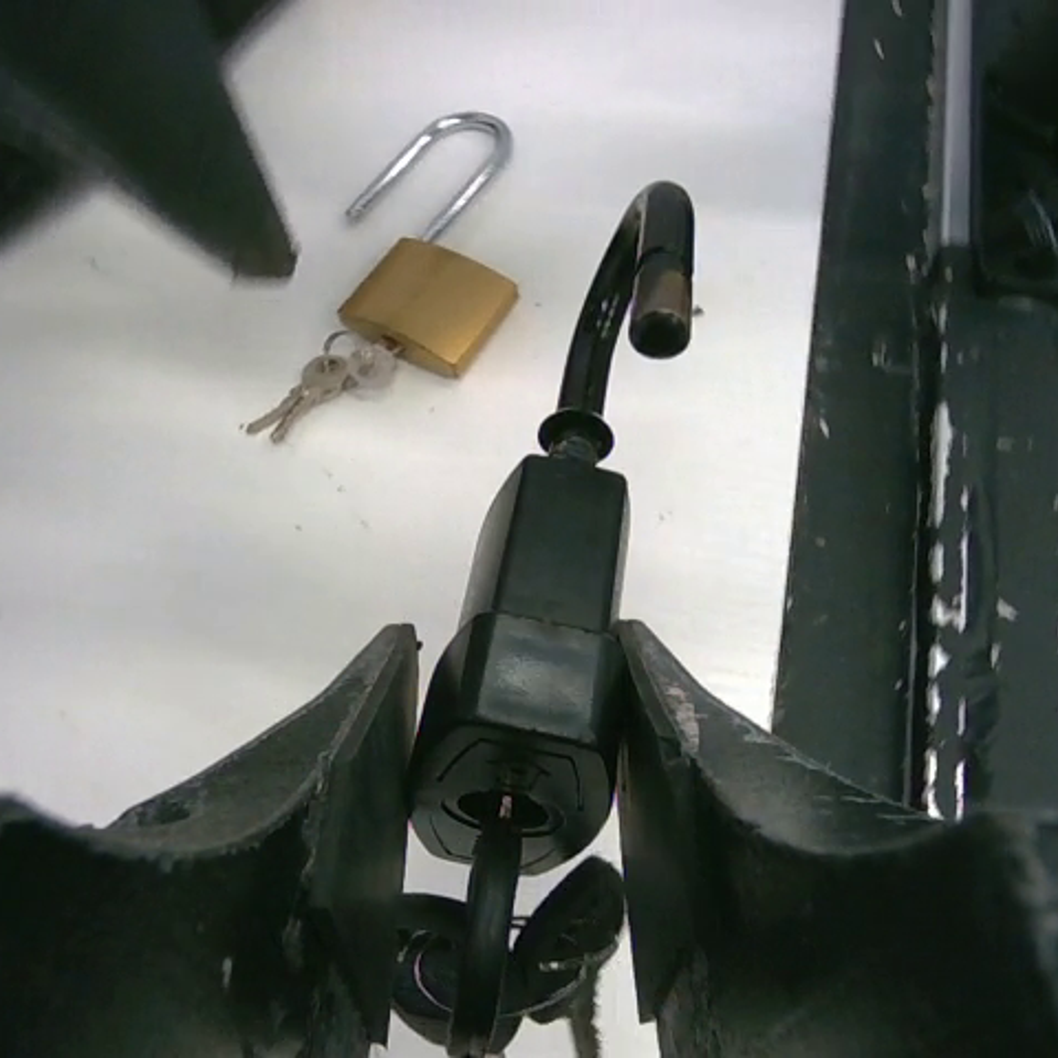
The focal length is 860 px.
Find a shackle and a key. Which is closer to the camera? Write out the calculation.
Shackle: pixel (472, 120), depth ~ 39.1 cm
Key: pixel (325, 380), depth ~ 33.4 cm
Depths: 33.4 < 39.1
Answer: key
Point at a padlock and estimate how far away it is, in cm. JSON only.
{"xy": [428, 303], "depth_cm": 32.9}
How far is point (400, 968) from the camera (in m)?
0.116
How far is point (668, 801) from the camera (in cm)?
8.5
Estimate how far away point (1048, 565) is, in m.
0.275
